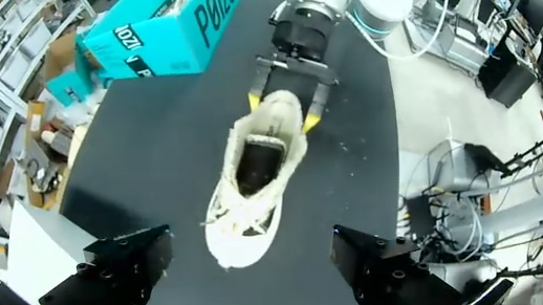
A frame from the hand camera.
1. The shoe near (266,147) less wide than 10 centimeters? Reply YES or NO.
YES
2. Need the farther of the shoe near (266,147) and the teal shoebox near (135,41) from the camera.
the teal shoebox
